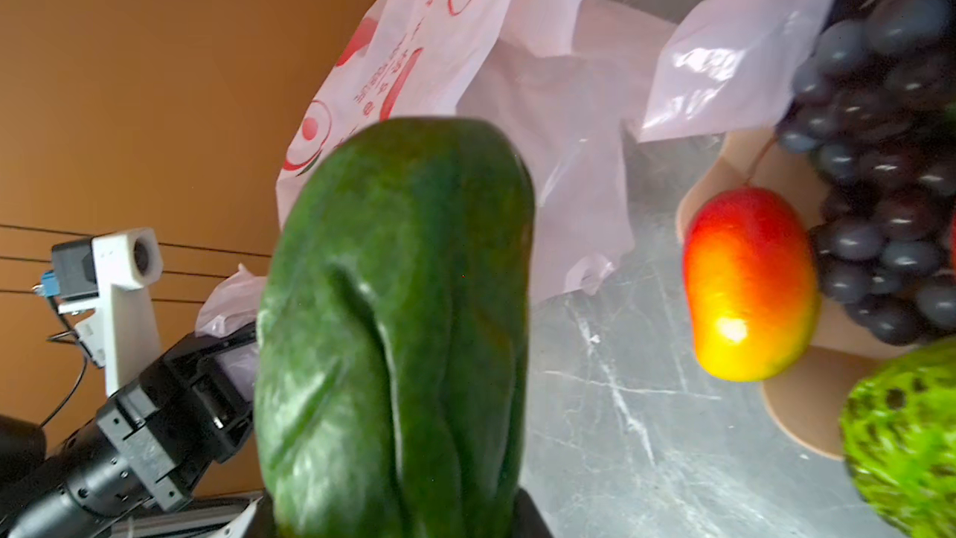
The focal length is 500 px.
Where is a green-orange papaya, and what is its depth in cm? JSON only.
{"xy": [391, 338], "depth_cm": 7.0}
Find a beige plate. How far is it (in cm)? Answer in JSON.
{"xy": [803, 414], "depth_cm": 21.9}
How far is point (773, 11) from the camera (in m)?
0.198
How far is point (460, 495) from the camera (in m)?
0.072
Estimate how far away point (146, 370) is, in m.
0.273
